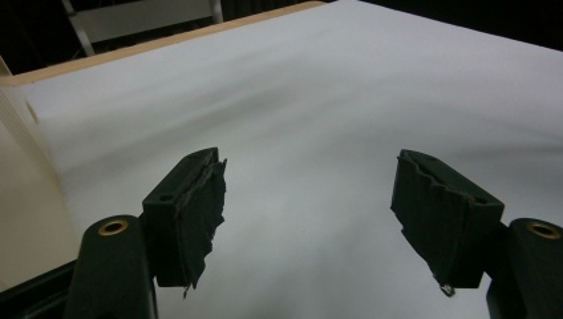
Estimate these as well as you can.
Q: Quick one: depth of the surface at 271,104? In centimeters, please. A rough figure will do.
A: It's 32 centimeters away.
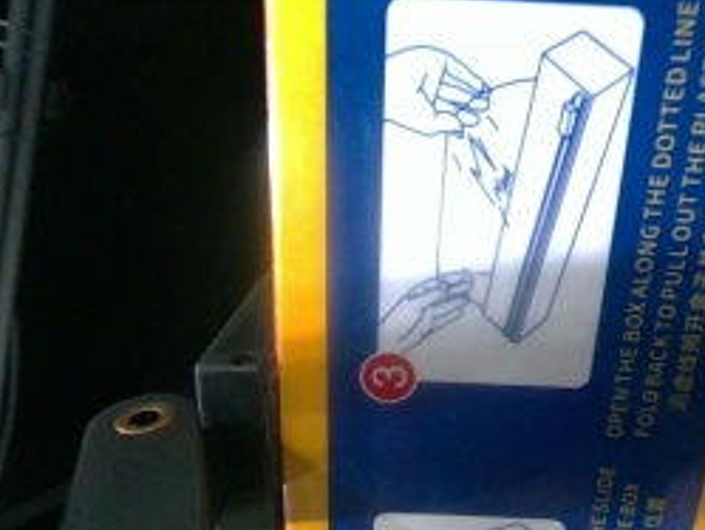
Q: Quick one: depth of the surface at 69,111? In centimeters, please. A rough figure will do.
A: It's 81 centimeters away.
